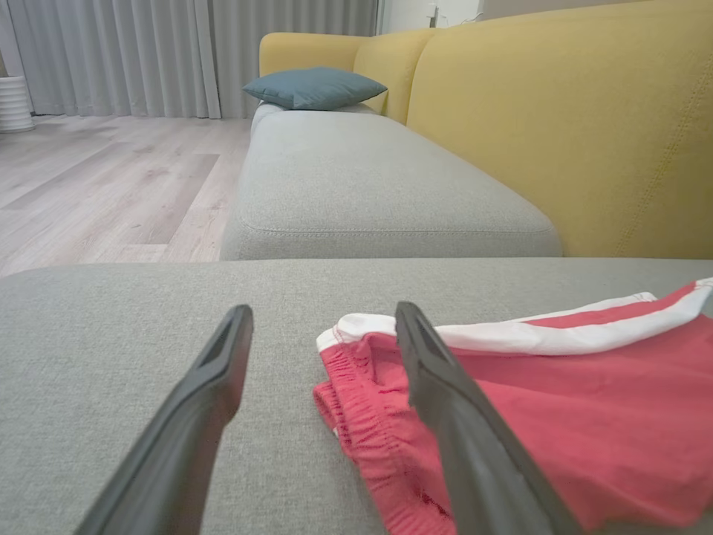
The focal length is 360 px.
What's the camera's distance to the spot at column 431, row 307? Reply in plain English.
About 300 mm.

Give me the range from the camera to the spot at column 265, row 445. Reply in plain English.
Approximately 179 mm.

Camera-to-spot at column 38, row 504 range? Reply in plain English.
It's roughly 141 mm from the lens.

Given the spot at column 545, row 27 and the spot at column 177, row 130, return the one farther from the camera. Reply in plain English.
The spot at column 177, row 130 lies farther out.

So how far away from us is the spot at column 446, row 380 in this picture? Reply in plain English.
It's 78 mm away.

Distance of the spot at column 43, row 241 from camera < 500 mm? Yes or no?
No

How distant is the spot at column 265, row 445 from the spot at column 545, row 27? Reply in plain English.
939 mm

